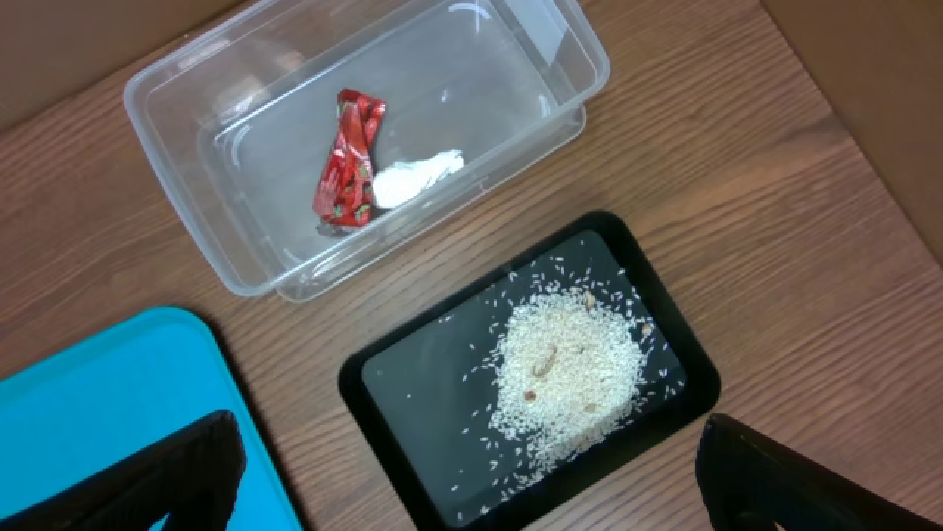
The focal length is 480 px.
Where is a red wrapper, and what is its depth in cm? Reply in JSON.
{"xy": [345, 189], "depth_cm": 40.1}
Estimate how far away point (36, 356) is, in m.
0.428
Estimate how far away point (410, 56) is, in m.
0.443
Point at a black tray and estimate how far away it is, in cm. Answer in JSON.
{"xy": [417, 385], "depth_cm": 42.2}
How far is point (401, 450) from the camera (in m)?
0.418
